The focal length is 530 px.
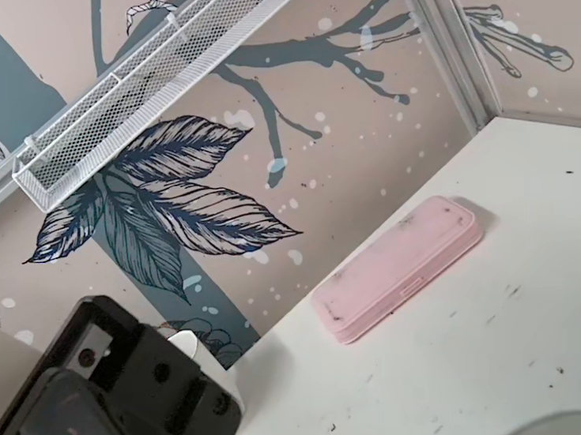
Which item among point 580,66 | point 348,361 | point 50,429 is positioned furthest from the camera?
point 580,66

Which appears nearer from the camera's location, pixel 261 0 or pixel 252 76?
pixel 261 0

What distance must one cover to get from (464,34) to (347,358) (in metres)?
0.456

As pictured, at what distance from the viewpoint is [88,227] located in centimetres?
66.7

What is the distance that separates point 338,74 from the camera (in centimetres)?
75.8

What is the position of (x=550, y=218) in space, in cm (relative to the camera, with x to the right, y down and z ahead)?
(26.8, 0.2, 60.1)

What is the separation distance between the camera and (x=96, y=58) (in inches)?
24.63

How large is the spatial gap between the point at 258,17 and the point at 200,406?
0.516 m

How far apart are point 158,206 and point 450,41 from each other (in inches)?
18.22

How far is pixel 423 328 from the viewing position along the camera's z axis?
0.582m

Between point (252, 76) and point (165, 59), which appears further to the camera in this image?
point (252, 76)

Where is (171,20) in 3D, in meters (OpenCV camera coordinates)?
(-0.143, -0.214, 0.618)

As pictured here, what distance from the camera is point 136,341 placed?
0.177 meters

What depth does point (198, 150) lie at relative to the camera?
2.306 feet

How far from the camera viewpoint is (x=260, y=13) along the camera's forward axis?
0.621m

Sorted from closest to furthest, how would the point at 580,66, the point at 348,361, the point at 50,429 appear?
the point at 50,429 → the point at 348,361 → the point at 580,66

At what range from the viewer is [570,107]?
0.726m

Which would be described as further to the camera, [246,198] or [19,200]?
[246,198]

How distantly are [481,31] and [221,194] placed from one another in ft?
1.323

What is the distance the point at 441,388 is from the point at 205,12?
45.7 centimetres

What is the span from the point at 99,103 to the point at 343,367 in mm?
391

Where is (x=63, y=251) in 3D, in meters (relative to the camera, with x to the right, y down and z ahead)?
(-0.299, 0.041, 0.662)

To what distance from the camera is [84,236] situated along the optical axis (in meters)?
0.669
